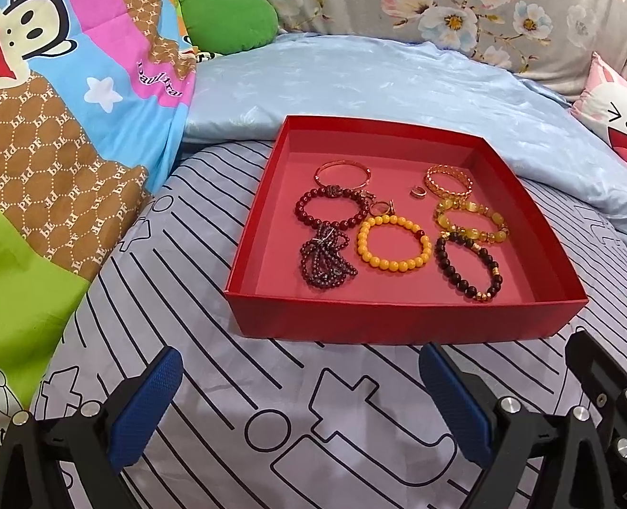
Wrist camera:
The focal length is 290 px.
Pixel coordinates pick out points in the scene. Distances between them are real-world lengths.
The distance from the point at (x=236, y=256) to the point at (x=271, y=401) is 0.09 metres.
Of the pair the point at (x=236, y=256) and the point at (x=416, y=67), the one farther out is the point at (x=416, y=67).
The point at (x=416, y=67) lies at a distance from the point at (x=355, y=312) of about 0.72 metres.
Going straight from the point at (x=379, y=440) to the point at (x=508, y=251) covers 0.20 metres.
